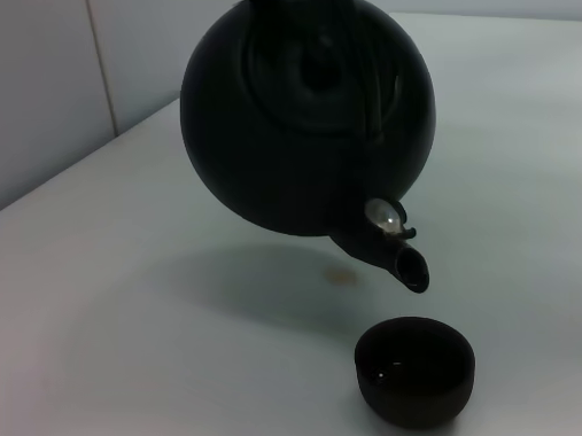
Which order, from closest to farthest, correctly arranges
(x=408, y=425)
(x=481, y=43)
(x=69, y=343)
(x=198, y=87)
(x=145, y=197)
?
(x=408, y=425), (x=198, y=87), (x=69, y=343), (x=145, y=197), (x=481, y=43)

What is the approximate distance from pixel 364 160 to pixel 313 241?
128 millimetres

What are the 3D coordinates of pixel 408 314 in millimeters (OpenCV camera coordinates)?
(62, 51, 369)

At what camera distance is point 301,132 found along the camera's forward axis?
31.5cm

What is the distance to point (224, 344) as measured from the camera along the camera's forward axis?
0.362 metres

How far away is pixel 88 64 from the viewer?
568mm

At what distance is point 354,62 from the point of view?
30.5 cm

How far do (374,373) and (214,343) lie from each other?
0.291ft

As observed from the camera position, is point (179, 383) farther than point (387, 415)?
Yes

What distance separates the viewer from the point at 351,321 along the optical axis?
36.8 centimetres

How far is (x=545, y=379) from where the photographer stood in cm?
32.2

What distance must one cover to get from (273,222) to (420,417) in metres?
0.112

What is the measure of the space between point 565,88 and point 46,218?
44.3 centimetres

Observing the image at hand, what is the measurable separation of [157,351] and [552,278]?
216mm

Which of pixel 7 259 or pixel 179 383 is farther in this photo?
pixel 7 259

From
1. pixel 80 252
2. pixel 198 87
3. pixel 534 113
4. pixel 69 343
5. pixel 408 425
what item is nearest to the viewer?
pixel 408 425

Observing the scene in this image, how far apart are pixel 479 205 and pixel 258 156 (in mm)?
195

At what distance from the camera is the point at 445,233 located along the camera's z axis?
43.2 cm

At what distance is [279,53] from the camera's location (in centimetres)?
31.5

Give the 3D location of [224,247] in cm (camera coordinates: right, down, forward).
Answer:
(-4.2, 1.8, 44.0)

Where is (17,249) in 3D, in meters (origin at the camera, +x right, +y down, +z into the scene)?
(-0.176, 0.020, 0.460)

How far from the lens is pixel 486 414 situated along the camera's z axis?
308 mm

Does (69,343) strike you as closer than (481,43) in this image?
Yes
